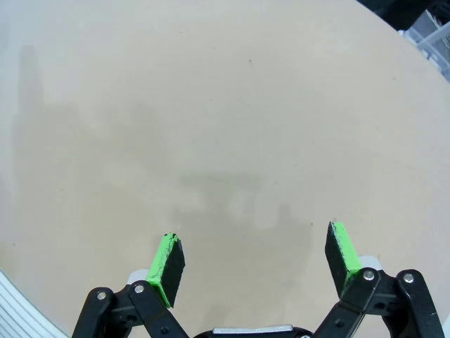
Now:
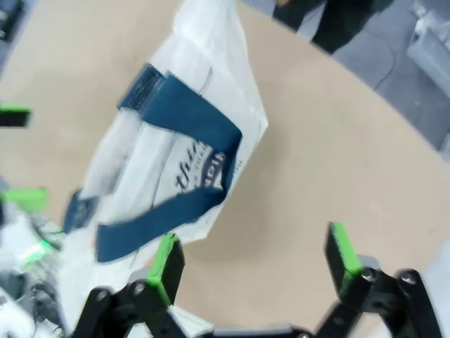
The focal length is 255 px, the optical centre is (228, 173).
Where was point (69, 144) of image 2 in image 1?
out of view
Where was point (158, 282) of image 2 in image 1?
on the gripper
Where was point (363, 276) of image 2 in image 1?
on the gripper
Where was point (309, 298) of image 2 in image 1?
[312, 297]
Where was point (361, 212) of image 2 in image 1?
[379, 135]
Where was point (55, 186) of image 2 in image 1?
out of view
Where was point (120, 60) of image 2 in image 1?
out of view
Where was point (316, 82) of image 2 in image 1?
out of view
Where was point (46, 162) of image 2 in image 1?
out of view
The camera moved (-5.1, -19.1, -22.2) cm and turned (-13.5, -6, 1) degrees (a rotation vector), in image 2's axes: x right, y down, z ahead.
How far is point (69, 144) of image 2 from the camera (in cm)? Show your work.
Same point in image 1: out of view, so can't triangulate
Depth ≈ 44.4 cm
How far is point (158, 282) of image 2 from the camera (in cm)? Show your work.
Same point in image 1: it moves with the camera, so can't triangulate
Depth ≈ 9.6 cm
